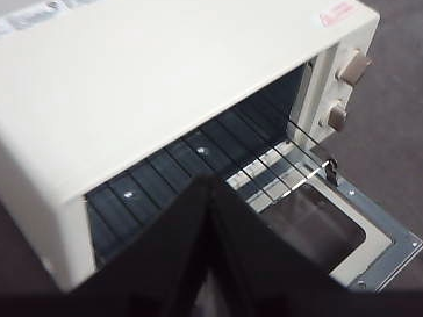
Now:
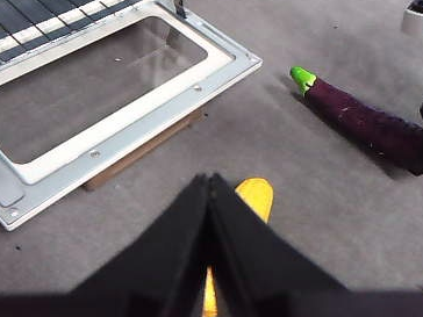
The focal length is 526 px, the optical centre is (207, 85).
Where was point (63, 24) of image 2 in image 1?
hidden
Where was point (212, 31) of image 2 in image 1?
[365, 202]
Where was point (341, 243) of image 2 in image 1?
out of view
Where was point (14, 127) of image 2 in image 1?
hidden
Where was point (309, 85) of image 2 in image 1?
out of view
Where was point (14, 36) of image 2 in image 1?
hidden
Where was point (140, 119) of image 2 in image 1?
out of view
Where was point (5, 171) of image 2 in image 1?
out of view
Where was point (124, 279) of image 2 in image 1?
on the gripper
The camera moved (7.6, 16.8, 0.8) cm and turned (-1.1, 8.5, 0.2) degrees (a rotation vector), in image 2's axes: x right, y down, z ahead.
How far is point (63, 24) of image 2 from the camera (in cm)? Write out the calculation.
Same point in image 1: hidden, so can't triangulate
Depth ~ 52.9 cm
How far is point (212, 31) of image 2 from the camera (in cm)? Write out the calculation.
Same point in image 1: (365, 202)
Lens distortion: small
Corrected for the turn = (365, 202) rotated by (1.1, -8.5, -0.2) degrees = (283, 187)
Shift in y = 187 - 31 = 156 px
Pixels from centre = 187 - 85 = 102 px
Depth = (focal length * move down - pixels from centre * move ahead) / shift = (526 * 16.8 - 102 * 0.8) / 156 = (8836.8 - 81.6) / 156 = 8755.2 / 156 = 56.1 cm
